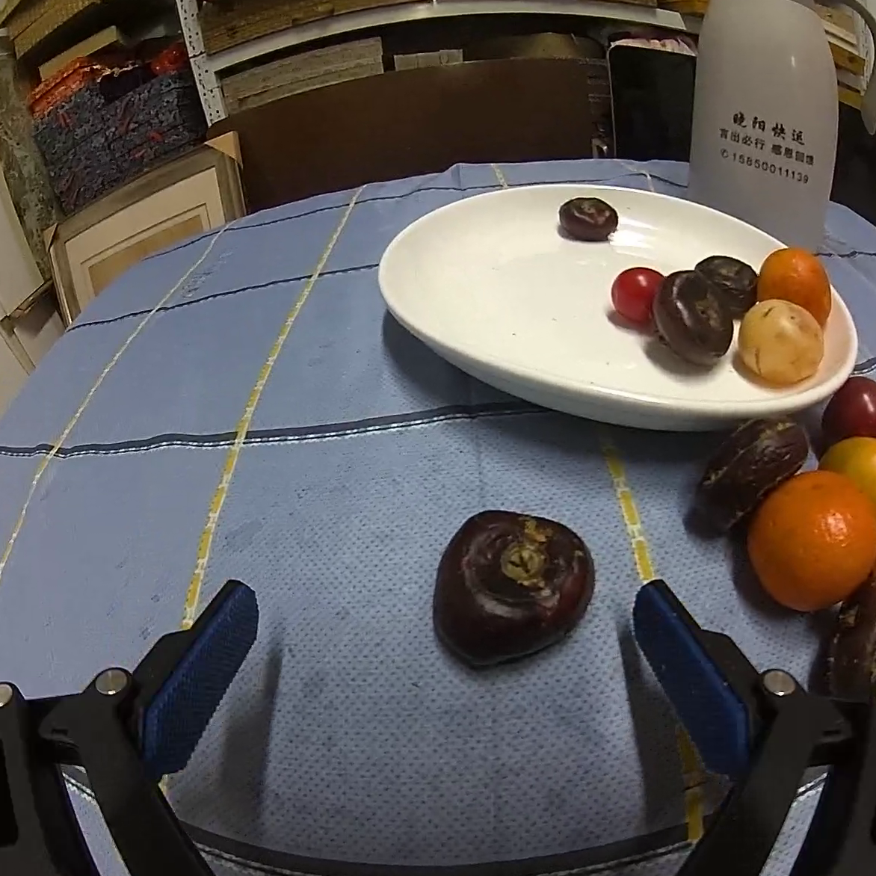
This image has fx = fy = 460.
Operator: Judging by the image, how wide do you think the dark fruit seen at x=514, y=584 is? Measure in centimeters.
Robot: 4.1 cm
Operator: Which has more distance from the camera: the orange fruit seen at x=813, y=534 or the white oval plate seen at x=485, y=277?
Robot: The white oval plate
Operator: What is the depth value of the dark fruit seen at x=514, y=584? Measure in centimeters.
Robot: 11.2 cm
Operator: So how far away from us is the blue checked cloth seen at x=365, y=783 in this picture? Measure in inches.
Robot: 4.0 in
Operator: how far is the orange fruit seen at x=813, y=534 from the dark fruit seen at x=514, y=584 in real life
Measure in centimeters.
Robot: 8.6 cm
